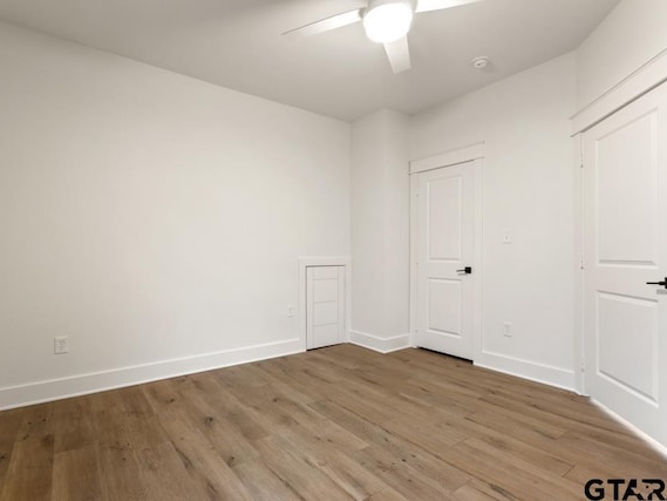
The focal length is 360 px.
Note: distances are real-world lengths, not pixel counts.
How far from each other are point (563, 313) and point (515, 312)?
394mm

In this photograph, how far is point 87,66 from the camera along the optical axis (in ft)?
9.11

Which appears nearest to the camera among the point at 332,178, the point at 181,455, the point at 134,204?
the point at 181,455

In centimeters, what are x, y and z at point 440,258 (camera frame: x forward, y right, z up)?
(396, 117, -9)

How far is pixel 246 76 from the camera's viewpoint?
10.7 feet

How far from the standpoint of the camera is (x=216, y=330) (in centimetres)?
340

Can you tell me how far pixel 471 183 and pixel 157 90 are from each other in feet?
10.1

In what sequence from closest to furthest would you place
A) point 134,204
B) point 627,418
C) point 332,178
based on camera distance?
1. point 627,418
2. point 134,204
3. point 332,178

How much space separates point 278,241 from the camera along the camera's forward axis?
386cm

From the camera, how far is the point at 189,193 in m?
3.26

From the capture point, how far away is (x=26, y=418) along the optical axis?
91.3 inches

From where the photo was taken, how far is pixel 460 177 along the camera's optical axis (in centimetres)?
376

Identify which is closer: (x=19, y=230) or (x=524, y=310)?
(x=19, y=230)

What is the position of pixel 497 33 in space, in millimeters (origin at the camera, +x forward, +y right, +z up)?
(2655, 1207, 1599)

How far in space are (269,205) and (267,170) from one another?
38 cm

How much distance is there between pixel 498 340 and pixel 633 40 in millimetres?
2453

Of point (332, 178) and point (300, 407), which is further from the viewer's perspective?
point (332, 178)

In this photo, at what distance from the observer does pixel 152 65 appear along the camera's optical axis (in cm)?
306

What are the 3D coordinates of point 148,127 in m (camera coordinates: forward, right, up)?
(3.06, -1.61, 1.07)

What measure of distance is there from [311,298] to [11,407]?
105 inches

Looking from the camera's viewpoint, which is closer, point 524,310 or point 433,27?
point 433,27

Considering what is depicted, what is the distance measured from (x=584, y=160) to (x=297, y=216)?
2662mm

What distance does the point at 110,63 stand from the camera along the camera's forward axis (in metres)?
2.88
